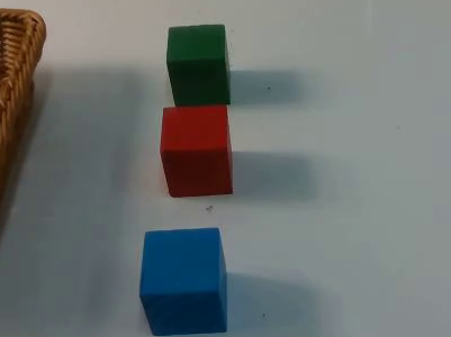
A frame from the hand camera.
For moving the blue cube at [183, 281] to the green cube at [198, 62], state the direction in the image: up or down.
up
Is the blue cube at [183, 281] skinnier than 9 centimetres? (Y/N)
Y
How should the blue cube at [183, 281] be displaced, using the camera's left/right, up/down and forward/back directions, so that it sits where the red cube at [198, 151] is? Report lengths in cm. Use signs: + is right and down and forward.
[0.1, -8.8, 7.7]
